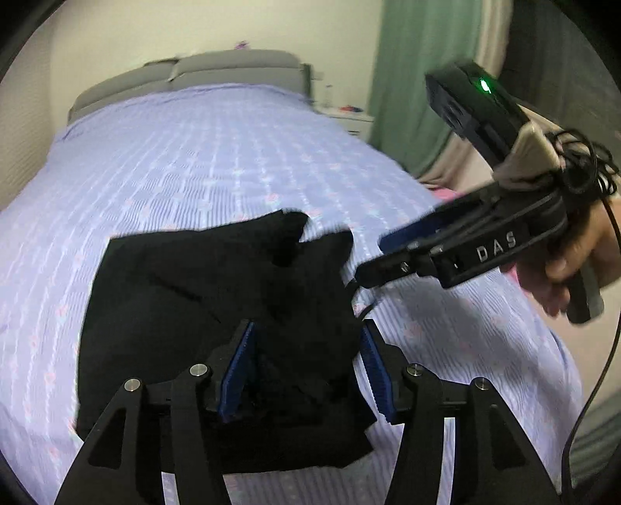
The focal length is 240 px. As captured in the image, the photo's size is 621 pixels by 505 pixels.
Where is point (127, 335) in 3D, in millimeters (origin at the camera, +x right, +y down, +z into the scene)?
(-148, 57, 148)

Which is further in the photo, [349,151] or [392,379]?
[349,151]

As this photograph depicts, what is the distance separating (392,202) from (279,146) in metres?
0.35

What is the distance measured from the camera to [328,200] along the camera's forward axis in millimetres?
394

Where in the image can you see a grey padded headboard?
(217, 68)

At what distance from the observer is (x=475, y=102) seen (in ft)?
0.25

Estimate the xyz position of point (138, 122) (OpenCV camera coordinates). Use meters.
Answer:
(-0.807, -0.684, 0.762)

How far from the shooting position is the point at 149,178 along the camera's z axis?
1.319 feet

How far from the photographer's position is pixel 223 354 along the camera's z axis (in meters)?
0.08

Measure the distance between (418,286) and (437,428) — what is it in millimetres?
245

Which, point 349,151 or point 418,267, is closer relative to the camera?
point 418,267

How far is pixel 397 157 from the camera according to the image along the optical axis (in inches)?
55.81

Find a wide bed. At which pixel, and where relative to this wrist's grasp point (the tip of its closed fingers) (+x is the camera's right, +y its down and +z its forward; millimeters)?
[217,163], offset (-199, -260, 334)

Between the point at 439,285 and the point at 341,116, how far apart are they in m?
1.76

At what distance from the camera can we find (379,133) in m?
1.55

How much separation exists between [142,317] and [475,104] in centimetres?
27.2

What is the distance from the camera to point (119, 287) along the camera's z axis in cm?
17.7

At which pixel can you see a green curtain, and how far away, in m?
(418,78), 1.017 m

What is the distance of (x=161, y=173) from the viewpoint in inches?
16.54

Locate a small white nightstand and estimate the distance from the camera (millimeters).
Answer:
(346, 119), 1592 millimeters

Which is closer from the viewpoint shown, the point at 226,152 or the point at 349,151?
the point at 226,152
